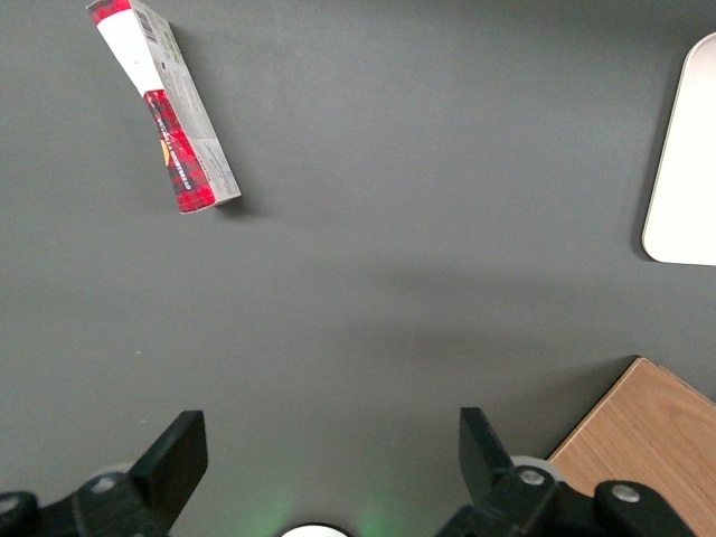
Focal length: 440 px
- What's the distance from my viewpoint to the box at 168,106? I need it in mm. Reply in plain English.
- Relative to the camera, the box at 168,106 sits at a depth of 430 millimeters.
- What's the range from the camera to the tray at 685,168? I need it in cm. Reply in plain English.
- In camera coordinates, the tray at 685,168 has a depth of 52.4 centimeters.
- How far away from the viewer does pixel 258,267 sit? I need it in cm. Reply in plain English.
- From the viewpoint of this photo, pixel 258,267 is 57.6 centimeters away.
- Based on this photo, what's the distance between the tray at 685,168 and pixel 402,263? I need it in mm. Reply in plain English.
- Taking depth into account, the tray at 685,168 and pixel 402,263 are 362 millimeters apart.
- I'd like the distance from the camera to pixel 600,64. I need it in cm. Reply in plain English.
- Along the camera's viewing axis, pixel 600,64 is 49.9 centimeters out.
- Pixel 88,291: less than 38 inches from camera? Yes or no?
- Yes.
